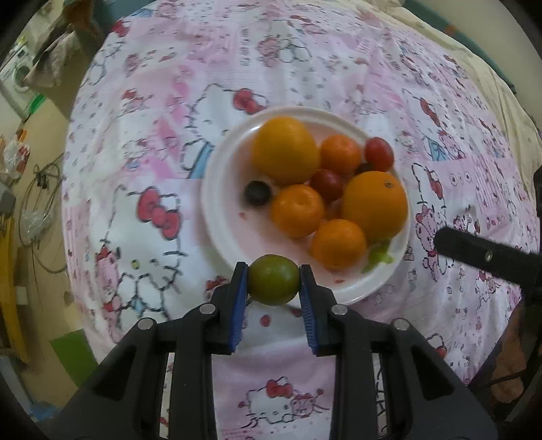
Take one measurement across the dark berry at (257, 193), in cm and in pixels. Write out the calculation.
Physical span ≈ 2.3 cm
Endpoints: (254, 206), (261, 181)
Apparent span = √((261 − 254)² + (206 − 181)²) = 26 px
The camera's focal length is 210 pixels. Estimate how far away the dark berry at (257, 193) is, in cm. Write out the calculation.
Distance from the camera = focal length × physical span ÷ apparent span = 210 × 2.3 ÷ 26 = 18.6 cm
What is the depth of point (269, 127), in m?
0.153
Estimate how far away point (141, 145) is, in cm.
16.3
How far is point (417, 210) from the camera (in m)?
0.189
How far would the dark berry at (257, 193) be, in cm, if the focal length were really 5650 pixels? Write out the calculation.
Distance from the camera = focal length × physical span ÷ apparent span = 5650 × 2.3 ÷ 26 = 499.8 cm
